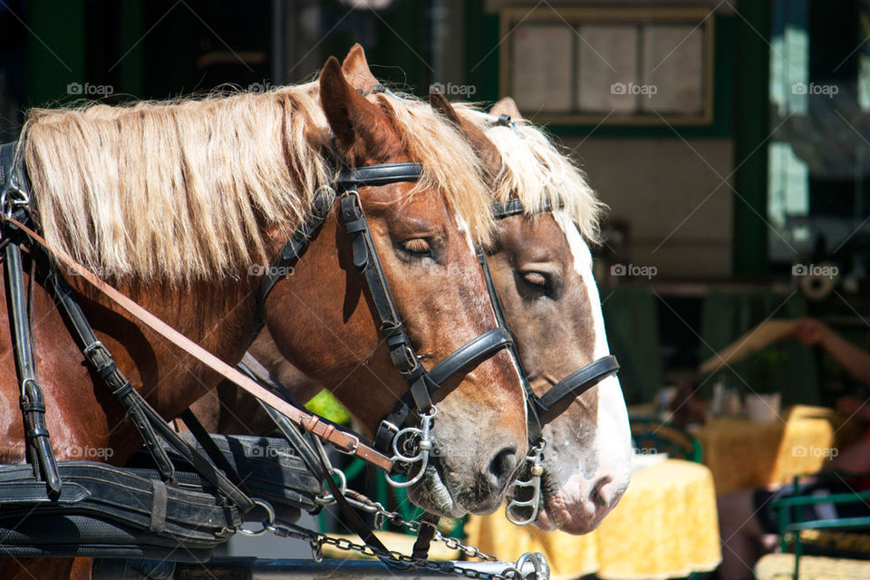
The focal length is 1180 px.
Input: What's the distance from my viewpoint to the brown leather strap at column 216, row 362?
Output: 179.7 cm
